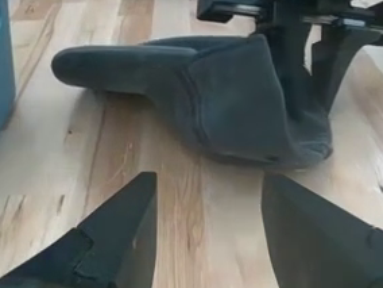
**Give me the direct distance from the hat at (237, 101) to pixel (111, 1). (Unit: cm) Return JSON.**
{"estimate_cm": 35.3}

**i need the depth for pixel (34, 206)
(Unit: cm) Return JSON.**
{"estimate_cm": 28.8}

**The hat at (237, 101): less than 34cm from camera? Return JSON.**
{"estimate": true}

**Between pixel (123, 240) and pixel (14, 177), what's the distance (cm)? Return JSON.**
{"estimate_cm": 26.5}

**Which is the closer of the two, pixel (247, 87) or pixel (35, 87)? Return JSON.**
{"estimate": "pixel (247, 87)"}

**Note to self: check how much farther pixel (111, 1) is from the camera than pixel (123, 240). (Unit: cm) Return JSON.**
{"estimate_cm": 48.1}

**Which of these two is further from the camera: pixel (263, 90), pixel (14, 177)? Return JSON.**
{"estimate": "pixel (14, 177)"}

